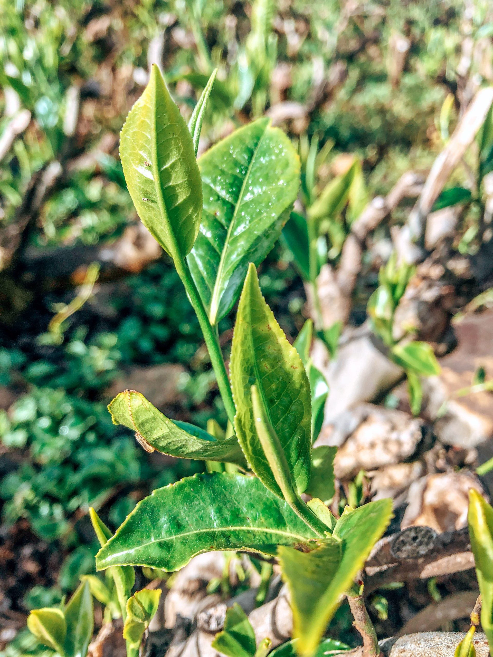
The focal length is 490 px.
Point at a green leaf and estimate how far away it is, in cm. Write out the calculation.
Position in the image: (271, 384)
Endpoints: (250, 266), (299, 491)
Size in the image = √((299 − 250)² + (491 − 266)²) = 230 px
True size ≈ 5.2 cm
Depth = focal length × true size / size in the image = 490 × 5.2 / 230 = 11.1 cm
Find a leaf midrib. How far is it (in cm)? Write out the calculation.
Position in the image: (217, 531)
Endpoints: (111, 554), (314, 537)
Size in the image = √((314 − 111)² + (554 − 537)²) = 204 px
True size ≈ 5.2 cm
Depth = focal length × true size / size in the image = 490 × 5.2 / 204 = 12.5 cm
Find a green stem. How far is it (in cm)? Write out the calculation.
Position in the image: (208, 336)
Endpoints: (180, 254), (234, 417)
Size in the image = √((234 − 180)² + (417 − 254)²) = 172 px
True size ≈ 4.8 cm
Depth = focal length × true size / size in the image = 490 × 4.8 / 172 = 13.7 cm
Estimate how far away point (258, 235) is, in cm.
14.3
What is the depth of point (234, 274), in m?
0.14
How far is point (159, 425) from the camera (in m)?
0.12
